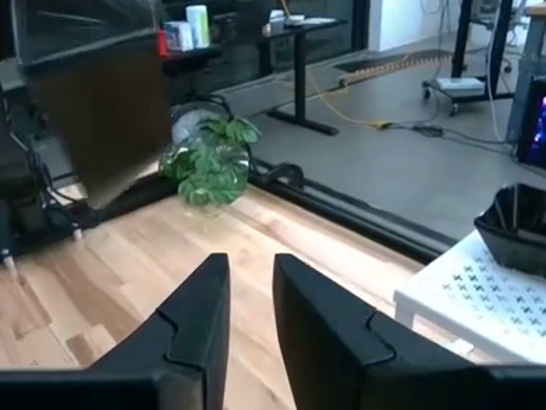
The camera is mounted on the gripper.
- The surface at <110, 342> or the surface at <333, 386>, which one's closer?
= surface at <333, 386>
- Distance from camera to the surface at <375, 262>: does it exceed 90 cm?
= no
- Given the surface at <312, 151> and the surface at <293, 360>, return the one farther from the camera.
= surface at <312, 151>
